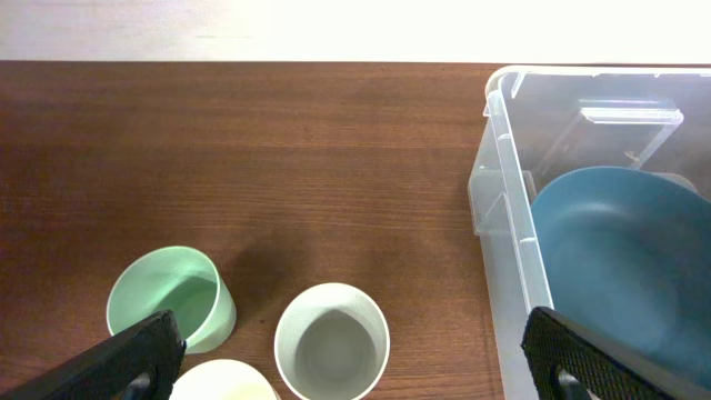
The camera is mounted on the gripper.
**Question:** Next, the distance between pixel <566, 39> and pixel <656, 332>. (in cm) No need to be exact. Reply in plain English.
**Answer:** Between pixel <566, 39> and pixel <656, 332>, the distance is 36 centimetres.

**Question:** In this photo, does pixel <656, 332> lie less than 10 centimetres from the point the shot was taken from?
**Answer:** Nope

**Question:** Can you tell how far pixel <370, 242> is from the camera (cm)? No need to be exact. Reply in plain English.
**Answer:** Looking through the camera, pixel <370, 242> is about 37 centimetres away.

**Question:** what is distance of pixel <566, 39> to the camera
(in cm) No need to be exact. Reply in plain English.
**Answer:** Along the camera's viewing axis, pixel <566, 39> is 47 centimetres out.

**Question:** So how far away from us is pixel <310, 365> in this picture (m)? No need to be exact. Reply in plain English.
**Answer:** Pixel <310, 365> lies at roughly 0.31 metres from the camera.

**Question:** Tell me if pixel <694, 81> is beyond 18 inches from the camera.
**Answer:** Nope

